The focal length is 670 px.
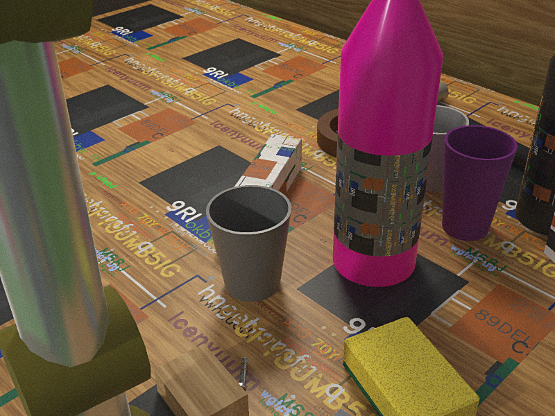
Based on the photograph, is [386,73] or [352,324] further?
[352,324]

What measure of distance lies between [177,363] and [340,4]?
993 mm

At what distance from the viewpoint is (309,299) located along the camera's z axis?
66.7cm

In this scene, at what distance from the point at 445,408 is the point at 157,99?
0.693m

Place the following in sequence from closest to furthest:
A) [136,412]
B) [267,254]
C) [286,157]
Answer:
[136,412], [267,254], [286,157]

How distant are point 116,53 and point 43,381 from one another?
2.954ft

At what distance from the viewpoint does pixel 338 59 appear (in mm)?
1156

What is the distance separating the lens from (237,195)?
2.191 ft

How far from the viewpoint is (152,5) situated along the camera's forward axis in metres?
1.409

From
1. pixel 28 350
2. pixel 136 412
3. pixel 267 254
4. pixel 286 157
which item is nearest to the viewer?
pixel 28 350

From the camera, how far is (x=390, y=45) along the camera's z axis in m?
0.545

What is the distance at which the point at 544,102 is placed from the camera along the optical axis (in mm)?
686

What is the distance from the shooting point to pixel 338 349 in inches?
24.11

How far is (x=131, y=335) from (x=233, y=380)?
15.6 centimetres

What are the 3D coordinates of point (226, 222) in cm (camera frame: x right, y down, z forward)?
(-5.1, 1.4, 67.2)

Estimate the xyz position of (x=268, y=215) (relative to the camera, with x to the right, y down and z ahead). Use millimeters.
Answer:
(-9, 8, 675)

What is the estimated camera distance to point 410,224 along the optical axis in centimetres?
64.6

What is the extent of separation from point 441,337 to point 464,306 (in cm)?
5.1

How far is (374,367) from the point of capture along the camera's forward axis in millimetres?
552

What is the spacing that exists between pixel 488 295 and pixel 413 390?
0.180m

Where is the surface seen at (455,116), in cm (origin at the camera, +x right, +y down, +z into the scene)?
(21.9, -11.3, 82.6)

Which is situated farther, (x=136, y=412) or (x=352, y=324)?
(x=352, y=324)

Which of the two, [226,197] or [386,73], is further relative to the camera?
[226,197]
